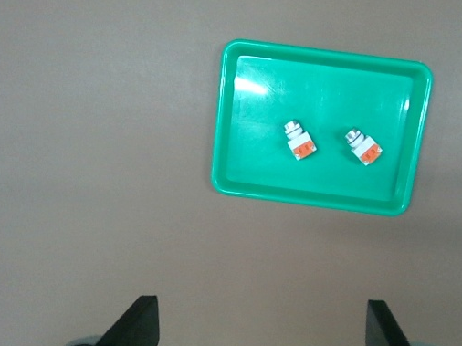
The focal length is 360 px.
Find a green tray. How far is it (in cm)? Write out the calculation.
Position in the image: (273, 84)
Opposite edges: (217, 115), (420, 141)
Size in pixels = √((420 - 217)² + (141 - 115)²) = 205 px
Physical size ≈ 33.6 cm
Depth = focal length · physical size / size in pixels = 360 · 33.6 / 205 = 59.0 cm
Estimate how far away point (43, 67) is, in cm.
59.2
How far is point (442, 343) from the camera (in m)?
0.676
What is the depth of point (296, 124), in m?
0.584
